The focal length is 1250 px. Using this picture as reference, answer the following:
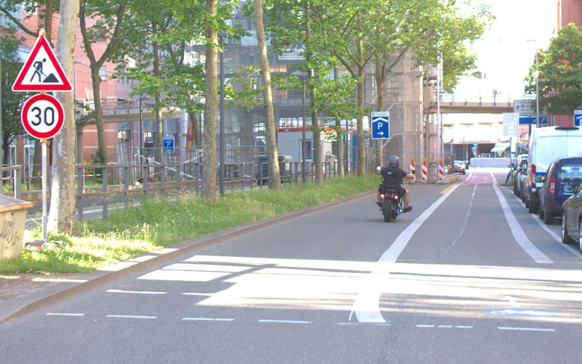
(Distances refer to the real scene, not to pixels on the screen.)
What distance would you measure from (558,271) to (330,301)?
5.28 metres

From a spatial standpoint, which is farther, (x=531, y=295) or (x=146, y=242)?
(x=146, y=242)

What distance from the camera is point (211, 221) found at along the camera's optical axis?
24014 mm

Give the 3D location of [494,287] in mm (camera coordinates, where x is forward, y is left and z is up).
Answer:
(15256, -2488, -1275)

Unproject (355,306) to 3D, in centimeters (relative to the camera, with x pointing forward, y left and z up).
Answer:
(1289, -67, -128)

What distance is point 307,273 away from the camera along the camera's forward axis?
16627 millimetres

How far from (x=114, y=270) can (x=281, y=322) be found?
14.8 feet

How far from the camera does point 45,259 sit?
15.8m

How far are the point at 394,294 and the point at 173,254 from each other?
500 centimetres

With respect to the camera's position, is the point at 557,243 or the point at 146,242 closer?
the point at 146,242

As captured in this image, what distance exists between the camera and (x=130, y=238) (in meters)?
20.2

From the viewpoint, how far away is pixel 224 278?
15.8 meters

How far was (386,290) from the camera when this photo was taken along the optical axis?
14.5m

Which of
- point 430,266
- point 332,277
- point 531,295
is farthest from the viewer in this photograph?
point 430,266

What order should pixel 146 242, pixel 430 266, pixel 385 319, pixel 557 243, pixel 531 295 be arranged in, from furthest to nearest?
pixel 557 243, pixel 146 242, pixel 430 266, pixel 531 295, pixel 385 319

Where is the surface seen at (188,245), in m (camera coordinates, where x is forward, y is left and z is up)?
(19.92, 1.64, -1.00)

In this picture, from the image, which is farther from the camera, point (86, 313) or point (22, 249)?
point (22, 249)

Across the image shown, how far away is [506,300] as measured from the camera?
13866mm

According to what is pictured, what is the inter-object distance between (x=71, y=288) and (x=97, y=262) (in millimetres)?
2549

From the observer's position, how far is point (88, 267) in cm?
1550

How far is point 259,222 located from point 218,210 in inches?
73.1

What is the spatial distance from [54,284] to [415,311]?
411 cm

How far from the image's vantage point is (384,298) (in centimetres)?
1378
